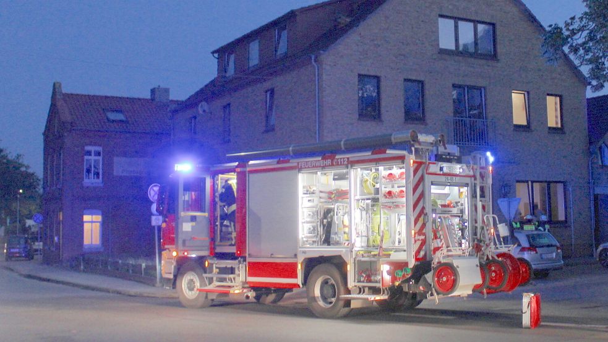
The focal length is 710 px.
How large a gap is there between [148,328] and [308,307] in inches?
148

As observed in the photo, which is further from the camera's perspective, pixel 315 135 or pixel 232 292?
pixel 315 135

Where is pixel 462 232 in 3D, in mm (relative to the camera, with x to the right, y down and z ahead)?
(2952, 1141, 13203)

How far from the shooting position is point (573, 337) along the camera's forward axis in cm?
1055

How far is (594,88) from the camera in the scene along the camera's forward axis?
1630 centimetres

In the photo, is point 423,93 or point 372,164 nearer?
point 372,164

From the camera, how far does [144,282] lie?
24188mm

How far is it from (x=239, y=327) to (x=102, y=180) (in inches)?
1195

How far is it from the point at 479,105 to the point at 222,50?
11.4 m

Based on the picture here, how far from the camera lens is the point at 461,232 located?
1320 cm

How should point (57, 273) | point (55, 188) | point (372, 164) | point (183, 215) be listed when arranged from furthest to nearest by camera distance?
point (55, 188), point (57, 273), point (183, 215), point (372, 164)

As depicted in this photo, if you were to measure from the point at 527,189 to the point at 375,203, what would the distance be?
50.4 feet

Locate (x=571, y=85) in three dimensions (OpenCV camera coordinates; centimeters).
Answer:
(1051, -335, 2780)

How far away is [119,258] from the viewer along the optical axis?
32.0 m

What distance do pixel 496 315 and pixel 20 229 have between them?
73.1 m

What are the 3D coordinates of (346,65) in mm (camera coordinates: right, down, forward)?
(1347, -3388, 22688)

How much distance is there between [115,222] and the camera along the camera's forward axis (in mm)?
40812

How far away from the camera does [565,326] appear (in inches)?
468

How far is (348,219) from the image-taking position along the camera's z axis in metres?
13.3

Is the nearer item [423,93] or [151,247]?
[423,93]

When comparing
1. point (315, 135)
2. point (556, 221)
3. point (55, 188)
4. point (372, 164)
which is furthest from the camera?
point (55, 188)

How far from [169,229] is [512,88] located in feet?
49.5

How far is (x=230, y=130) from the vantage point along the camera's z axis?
93.2 ft
